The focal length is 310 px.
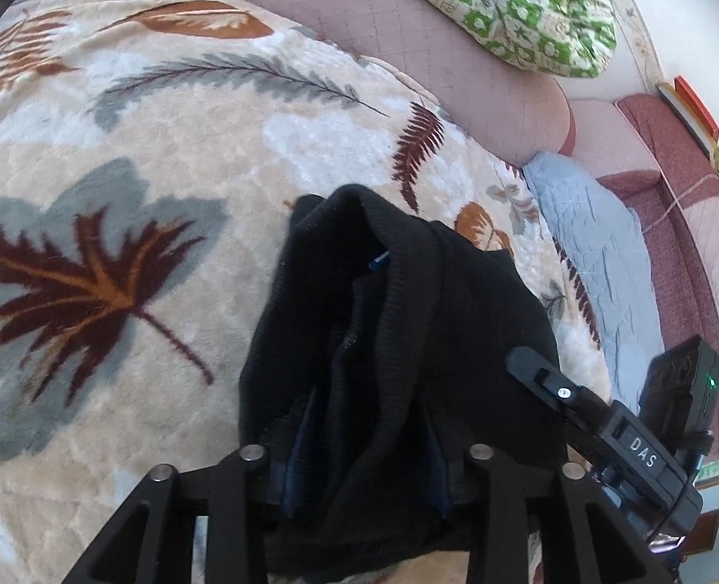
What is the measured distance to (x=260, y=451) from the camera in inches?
2.90

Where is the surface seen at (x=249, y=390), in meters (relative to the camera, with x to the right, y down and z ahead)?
(-0.041, 0.036, 0.108)

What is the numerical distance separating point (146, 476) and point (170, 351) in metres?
0.057

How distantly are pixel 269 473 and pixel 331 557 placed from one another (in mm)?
63

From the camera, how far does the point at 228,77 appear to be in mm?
172

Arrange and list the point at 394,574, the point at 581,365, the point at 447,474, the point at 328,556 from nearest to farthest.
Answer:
the point at 447,474 < the point at 328,556 < the point at 394,574 < the point at 581,365

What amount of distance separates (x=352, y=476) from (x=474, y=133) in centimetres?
53.6

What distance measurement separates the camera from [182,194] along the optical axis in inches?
5.14

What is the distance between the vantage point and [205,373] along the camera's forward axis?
11.1 centimetres

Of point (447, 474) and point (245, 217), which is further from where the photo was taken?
point (245, 217)

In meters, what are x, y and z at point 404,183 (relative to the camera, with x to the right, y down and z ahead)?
(0.036, -0.090, 0.248)

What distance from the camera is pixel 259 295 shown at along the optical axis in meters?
0.140

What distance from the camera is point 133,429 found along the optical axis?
8.4 cm

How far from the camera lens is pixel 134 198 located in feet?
0.373

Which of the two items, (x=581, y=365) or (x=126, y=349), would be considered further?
(x=581, y=365)

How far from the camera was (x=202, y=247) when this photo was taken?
129 mm

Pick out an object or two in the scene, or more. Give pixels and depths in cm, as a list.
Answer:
- bunched black pants (393, 333): 9.8 cm

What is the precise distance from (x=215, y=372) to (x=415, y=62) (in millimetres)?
449
